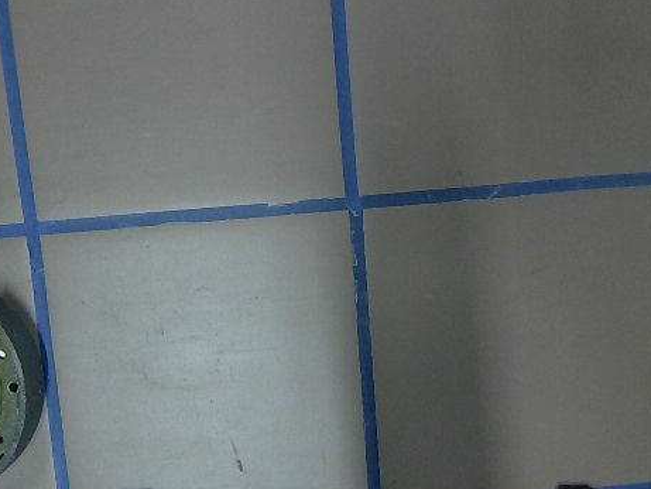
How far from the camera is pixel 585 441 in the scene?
50.4 cm

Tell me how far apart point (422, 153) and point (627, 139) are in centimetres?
14.8

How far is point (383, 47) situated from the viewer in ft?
1.559

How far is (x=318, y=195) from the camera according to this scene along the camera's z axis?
48.2 cm

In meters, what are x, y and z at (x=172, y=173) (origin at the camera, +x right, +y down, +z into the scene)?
(-0.112, -0.052, 0.478)

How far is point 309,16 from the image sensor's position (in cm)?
47.2

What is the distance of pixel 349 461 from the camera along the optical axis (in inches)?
19.69

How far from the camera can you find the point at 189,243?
48.2 cm

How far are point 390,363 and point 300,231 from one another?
0.399ft

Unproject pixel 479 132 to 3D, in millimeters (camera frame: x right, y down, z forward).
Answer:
(111, -81, 482)

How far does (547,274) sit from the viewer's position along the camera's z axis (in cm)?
49.2

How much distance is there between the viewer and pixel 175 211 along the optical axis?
1.575 ft

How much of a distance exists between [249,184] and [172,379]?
15.9cm

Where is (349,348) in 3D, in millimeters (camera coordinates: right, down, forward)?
(18, 78, 493)

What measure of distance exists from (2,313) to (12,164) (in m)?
0.109

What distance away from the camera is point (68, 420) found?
1.610ft

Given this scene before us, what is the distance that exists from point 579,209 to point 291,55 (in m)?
0.238

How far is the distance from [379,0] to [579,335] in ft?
0.940
